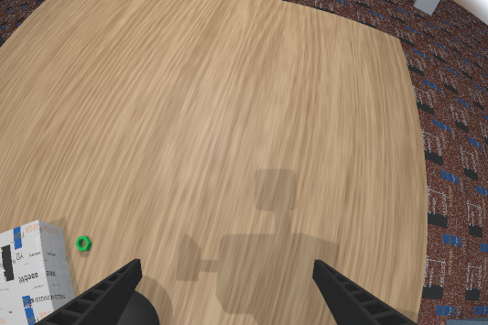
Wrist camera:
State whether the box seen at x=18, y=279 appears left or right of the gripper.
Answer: left
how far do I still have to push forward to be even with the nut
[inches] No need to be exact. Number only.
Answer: 4
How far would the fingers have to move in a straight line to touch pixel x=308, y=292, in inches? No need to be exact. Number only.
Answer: 5
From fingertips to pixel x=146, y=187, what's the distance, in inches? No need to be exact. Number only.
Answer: 7
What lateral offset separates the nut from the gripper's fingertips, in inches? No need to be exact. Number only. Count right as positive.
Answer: -7
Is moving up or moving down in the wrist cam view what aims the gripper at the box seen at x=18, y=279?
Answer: down
